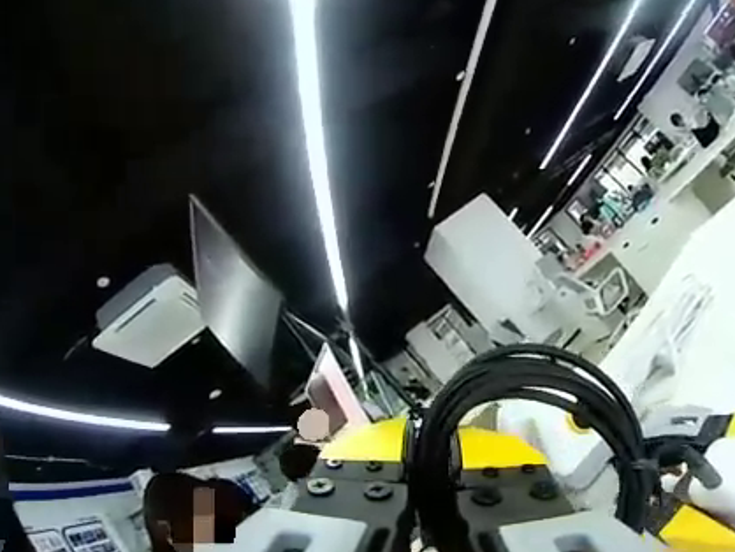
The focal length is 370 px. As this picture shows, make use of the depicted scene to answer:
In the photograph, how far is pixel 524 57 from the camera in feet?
9.954

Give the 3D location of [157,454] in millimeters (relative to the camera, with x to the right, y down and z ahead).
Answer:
(-3261, 2620, 4460)

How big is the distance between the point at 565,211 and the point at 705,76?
301.6cm

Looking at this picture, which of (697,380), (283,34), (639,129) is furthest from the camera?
(639,129)

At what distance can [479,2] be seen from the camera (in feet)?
7.263

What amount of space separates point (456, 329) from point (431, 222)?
1.722 meters

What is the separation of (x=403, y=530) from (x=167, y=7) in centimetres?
226.9

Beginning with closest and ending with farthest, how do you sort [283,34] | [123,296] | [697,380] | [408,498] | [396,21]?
[408,498]
[697,380]
[283,34]
[396,21]
[123,296]

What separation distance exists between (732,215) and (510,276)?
13.442 ft

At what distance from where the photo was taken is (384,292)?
554.2cm

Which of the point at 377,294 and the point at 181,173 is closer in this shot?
the point at 181,173

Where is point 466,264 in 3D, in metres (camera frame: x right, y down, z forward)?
(1.284, -0.148, 4.717)

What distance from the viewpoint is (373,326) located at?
5.641 meters

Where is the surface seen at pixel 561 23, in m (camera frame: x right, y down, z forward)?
(1.842, -2.581, 2.739)

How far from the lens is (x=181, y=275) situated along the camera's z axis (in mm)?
2692

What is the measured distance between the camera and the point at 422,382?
5.526 m

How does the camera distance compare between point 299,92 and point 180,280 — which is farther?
point 180,280

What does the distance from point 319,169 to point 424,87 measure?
1143 millimetres

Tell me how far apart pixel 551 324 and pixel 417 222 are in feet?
6.916

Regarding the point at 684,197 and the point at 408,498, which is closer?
the point at 408,498

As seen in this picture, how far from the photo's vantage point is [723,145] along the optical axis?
138.4 cm

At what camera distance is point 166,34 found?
1515 millimetres

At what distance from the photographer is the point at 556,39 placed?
2935 millimetres
